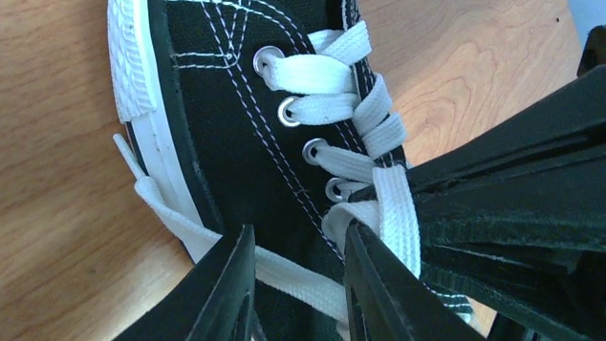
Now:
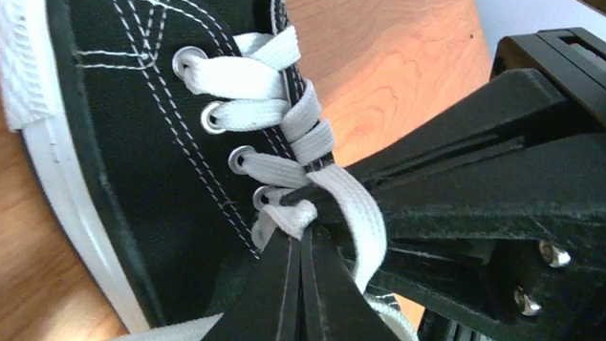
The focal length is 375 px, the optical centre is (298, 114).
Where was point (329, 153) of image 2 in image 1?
[399, 146]
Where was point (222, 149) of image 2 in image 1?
[296, 141]
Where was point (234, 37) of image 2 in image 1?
[308, 36]
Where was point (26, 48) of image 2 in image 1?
[134, 52]
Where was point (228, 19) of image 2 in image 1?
[303, 18]
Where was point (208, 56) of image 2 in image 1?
[285, 55]
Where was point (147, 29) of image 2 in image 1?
[231, 31]
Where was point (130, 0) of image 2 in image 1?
[217, 6]
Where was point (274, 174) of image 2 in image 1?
[345, 167]
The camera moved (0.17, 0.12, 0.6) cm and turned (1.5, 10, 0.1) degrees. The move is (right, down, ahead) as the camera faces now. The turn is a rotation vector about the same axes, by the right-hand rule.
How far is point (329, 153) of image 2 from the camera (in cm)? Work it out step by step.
Same point in image 1: (399, 146)
Lens distortion: small
Corrected for the turn = (399, 146) rotated by (-1.5, -10, -0.1) degrees = (332, 155)
Parallax in x = 332 - 329 = 3 px, too small to triangulate
Estimated depth ~ 11.5 cm
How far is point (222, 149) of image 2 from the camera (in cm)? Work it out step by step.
Same point in image 1: (296, 141)
Lens distortion: small
Corrected for the turn = (296, 141) rotated by (-1.5, -10, -0.1) degrees = (230, 152)
Parallax in x = 230 - 222 = 8 px, too small to triangulate
Estimated depth ~ 10.9 cm
